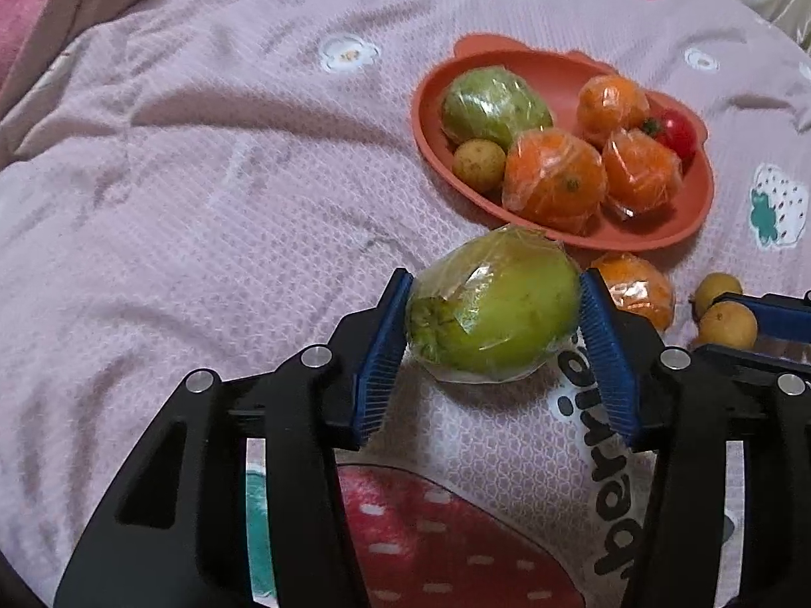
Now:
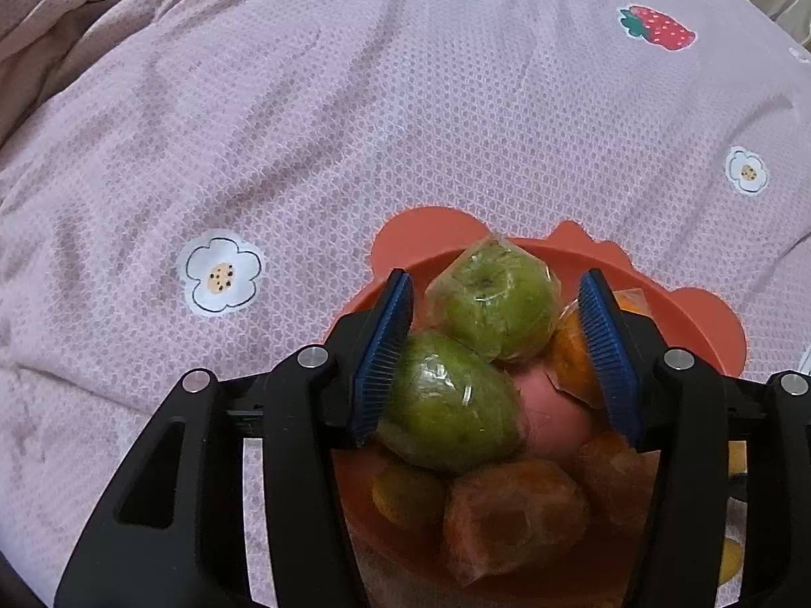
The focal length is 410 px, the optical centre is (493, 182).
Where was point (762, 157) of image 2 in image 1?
[715, 57]
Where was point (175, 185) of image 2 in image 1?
[315, 14]
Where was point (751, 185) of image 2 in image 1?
[705, 68]
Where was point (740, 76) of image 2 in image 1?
[701, 18]
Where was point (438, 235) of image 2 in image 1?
[495, 42]
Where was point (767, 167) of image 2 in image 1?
[719, 62]
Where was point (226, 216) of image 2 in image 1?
[354, 29]
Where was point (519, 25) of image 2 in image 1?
out of view
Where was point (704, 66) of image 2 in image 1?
[672, 8]
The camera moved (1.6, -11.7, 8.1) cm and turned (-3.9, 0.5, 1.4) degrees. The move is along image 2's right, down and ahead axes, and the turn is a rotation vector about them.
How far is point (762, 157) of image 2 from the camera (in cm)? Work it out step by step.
In image 1: (715, 57)
Lens distortion: too large to triangulate
Depth ≈ 21.9 cm
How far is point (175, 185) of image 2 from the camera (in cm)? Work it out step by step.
In image 1: (315, 14)
Lens distortion: too large to triangulate
Depth ≈ 13.1 cm
